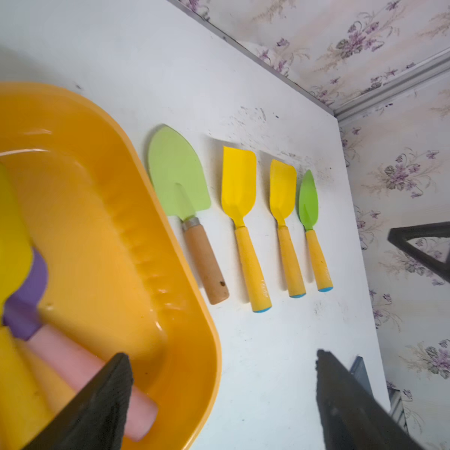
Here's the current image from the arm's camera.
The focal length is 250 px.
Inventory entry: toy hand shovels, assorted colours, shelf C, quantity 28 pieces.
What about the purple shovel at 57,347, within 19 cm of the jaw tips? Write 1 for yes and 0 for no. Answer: 1
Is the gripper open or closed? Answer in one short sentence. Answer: The gripper is open.
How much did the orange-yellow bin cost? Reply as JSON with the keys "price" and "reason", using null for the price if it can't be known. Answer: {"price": null, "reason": "The photo does not show what the bin cost."}
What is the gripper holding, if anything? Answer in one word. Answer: Nothing
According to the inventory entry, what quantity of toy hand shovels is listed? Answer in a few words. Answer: 28 pieces
